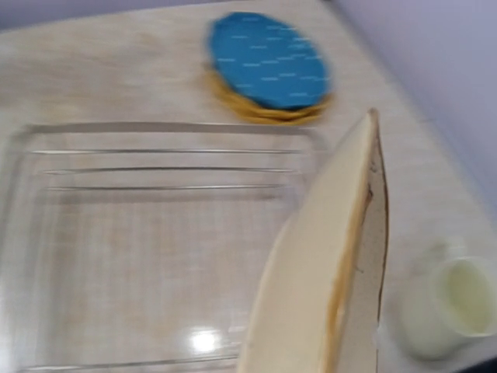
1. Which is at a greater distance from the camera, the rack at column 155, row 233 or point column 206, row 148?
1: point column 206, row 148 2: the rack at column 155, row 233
1
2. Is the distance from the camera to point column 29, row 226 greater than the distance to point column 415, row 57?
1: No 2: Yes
1
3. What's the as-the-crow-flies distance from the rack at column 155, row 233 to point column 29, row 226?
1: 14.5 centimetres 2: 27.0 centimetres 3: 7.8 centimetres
1
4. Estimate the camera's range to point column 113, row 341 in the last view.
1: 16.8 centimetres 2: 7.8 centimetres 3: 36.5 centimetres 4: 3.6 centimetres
3
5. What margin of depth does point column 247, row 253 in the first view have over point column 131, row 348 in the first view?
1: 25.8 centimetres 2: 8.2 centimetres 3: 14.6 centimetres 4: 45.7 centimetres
2
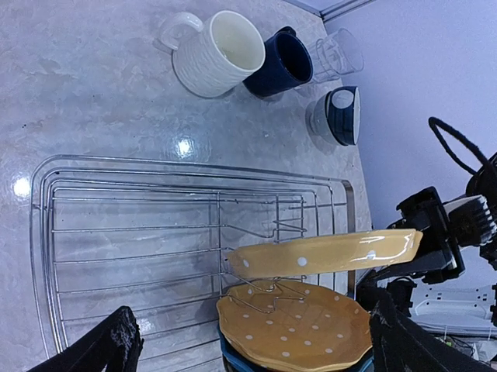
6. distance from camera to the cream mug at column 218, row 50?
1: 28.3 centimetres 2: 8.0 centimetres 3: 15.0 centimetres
1
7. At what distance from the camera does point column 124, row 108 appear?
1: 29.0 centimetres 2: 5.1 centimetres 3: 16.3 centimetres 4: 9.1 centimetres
1
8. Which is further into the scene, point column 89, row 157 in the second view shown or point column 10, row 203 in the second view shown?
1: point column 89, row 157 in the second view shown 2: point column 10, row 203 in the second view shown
1
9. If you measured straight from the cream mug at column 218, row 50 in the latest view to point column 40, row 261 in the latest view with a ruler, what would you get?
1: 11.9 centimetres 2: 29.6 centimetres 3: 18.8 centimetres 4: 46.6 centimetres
2
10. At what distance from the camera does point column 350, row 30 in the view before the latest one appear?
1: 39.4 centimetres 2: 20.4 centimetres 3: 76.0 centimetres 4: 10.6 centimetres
3
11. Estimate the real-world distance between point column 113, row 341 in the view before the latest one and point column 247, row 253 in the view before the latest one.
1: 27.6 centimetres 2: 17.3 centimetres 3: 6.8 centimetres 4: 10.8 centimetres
2
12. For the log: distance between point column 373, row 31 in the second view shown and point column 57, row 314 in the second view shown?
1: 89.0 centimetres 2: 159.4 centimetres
1
